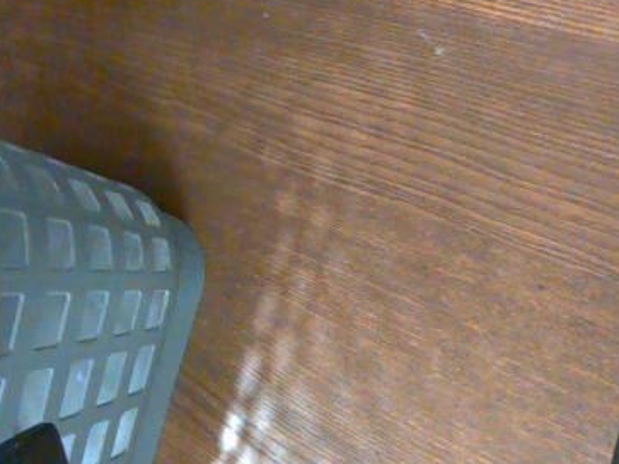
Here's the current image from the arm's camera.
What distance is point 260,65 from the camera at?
349 millimetres
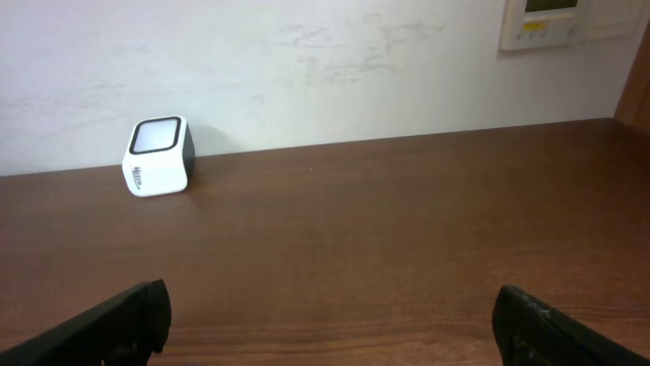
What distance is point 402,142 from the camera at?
609 millimetres
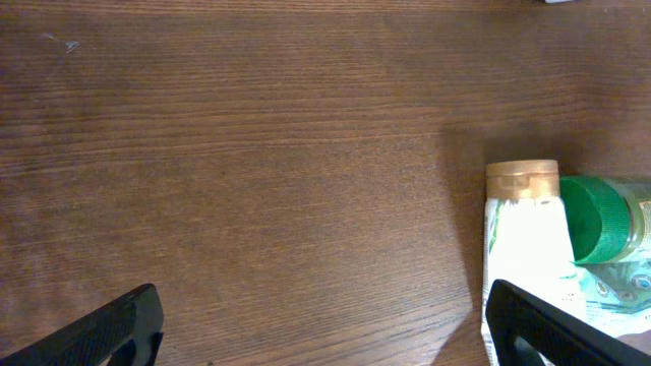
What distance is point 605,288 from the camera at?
253 millimetres
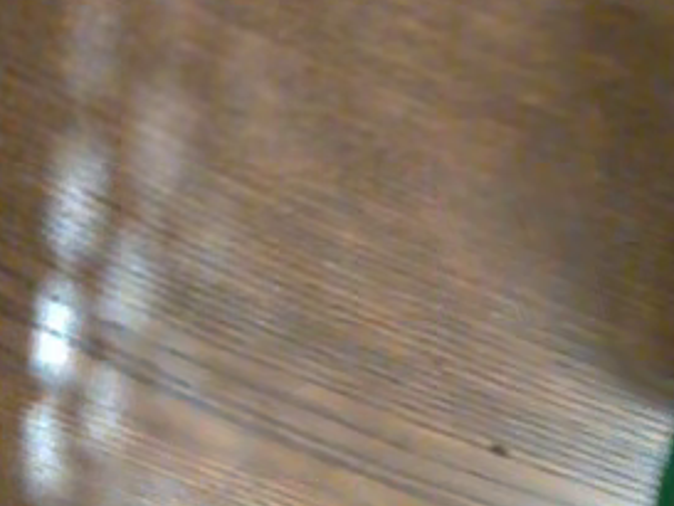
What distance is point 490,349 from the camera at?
177 millimetres
